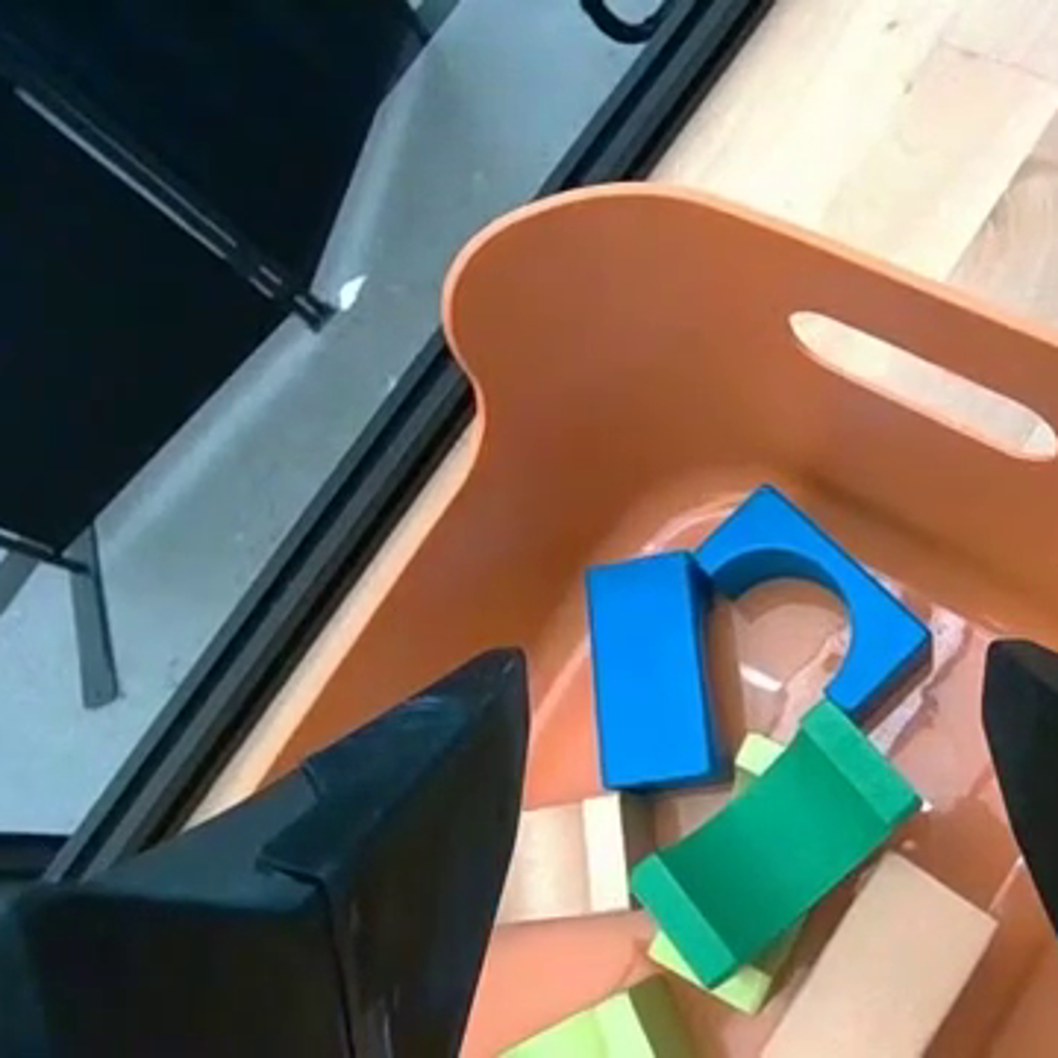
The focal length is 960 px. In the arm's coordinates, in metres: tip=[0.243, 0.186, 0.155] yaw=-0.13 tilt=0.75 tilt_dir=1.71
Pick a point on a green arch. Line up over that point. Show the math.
Green arch: pixel (774, 853)
Where the gripper would land: (837, 803)
Offset right in the picture ≈ -0.015 m
Offset up in the picture ≈ -0.011 m
Picture right, in the arm's axes = (cos(yaw), sin(yaw)) = (cos(-0.13), sin(-0.13)) = (0.992, -0.130)
Picture up, in the arm's axes = (-sin(yaw), cos(yaw)) = (0.130, 0.992)
Move = offset right × picture right + offset up × picture up = -0.015 × (0.992, -0.130) + (-0.011) × (0.130, 0.992) = (-0.016, -0.009) m
New position = tip + move = (0.243, 0.186) + (-0.016, -0.009) = (0.227, 0.177) m
Distance to move = √((-0.016)² + (-0.009)²) = 0.018 m
Lined up to begin with (within 0.02 m)? 0.018 < 0.02, so yes
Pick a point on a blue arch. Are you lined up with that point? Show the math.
Blue arch: pixel (865, 601)
Where the gripper would land: (837, 803)
Offset right in the picture ≈ 0.010 m
Offset up in the picture ≈ 0.050 m
Picture right, in the arm's axes = (cos(yaw), sin(yaw)) = (cos(-0.13), sin(-0.13)) = (0.992, -0.130)
Picture up, in the arm's axes = (-sin(yaw), cos(yaw)) = (0.130, 0.992)
Move = offset right × picture right + offset up × picture up = 0.010 × (0.992, -0.130) + 0.050 × (0.130, 0.992) = (0.016, 0.048) m
New position = tip + move = (0.243, 0.186) + (0.016, 0.048) = (0.259, 0.234) m
Distance to move = √(0.016² + 0.048²) = 0.051 m
Lined up (within 0.02 m)? 0.051 ≥ 0.02, so no
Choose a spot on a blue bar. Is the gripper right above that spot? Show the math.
Blue bar: pixel (648, 671)
Where the gripper would land: (837, 803)
Offset right in the picture ≈ -0.048 m
Offset up in the picture ≈ 0.036 m
Picture right, in the arm's axes = (cos(yaw), sin(yaw)) = (cos(-0.13), sin(-0.13)) = (0.992, -0.130)
Picture up, in the arm's axes = (-sin(yaw), cos(yaw)) = (0.130, 0.992)
Move = offset right × picture right + offset up × picture up = -0.048 × (0.992, -0.130) + 0.036 × (0.130, 0.992) = (-0.043, 0.042) m
New position = tip + move = (0.243, 0.186) + (-0.043, 0.042) = (0.200, 0.228) m
Distance to move = √((-0.043)² + 0.042²) = 0.060 m
Lined up (within 0.02 m)? 0.060 ≥ 0.02, so no
